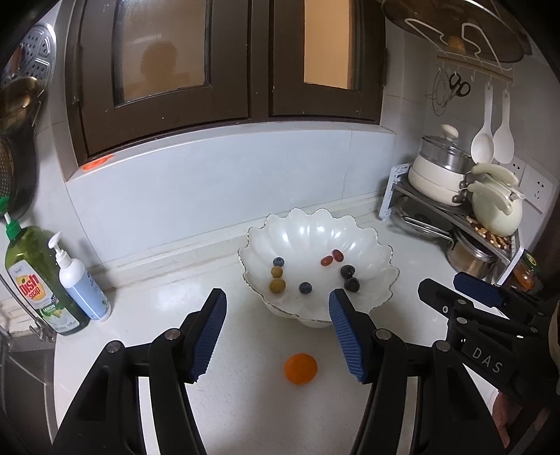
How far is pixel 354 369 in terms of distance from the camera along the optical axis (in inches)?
2.75

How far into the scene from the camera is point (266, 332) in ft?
1.048

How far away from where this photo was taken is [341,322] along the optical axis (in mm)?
94

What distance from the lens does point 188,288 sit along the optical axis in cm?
38.1

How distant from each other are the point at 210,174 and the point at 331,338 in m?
0.343

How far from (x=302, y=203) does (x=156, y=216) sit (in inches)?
12.48

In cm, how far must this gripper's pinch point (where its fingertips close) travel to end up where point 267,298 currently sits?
21.1

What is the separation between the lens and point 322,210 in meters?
0.477

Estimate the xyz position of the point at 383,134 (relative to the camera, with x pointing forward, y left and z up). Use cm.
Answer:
(47.3, -28.0, 27.4)

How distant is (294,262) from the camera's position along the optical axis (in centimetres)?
43.4

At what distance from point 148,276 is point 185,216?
0.156 metres

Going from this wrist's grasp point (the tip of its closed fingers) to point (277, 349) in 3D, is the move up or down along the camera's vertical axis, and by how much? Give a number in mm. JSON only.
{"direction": "down", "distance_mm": 134}

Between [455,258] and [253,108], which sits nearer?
[253,108]

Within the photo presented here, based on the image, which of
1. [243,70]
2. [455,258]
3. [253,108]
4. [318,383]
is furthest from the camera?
[455,258]

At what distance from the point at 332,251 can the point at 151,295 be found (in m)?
0.386

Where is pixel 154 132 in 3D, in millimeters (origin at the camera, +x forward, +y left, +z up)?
(317, 229, 196)

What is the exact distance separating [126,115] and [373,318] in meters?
0.576

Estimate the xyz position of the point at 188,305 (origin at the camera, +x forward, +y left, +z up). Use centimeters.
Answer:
(35.3, 16.2, -12.1)

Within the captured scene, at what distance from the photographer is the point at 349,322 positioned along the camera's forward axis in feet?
0.278

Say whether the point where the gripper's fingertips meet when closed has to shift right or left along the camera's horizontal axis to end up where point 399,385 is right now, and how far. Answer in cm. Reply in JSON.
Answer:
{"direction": "right", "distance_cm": 3.8}

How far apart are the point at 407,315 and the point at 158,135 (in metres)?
0.575

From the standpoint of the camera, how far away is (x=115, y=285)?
0.360m

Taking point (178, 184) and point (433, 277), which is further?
point (433, 277)

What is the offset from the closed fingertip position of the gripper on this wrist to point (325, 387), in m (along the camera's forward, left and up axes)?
(0.114, -0.068, -0.176)

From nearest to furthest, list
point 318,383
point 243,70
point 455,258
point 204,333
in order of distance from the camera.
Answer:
point 204,333 → point 318,383 → point 243,70 → point 455,258

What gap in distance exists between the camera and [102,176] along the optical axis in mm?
257

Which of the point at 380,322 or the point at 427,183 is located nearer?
the point at 380,322
